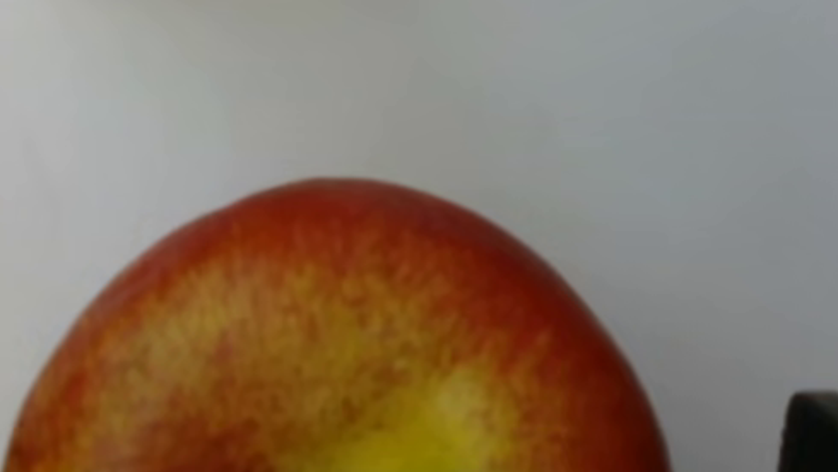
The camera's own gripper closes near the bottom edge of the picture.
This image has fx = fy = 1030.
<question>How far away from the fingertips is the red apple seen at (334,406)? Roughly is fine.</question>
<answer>Approx. 2 centimetres</answer>
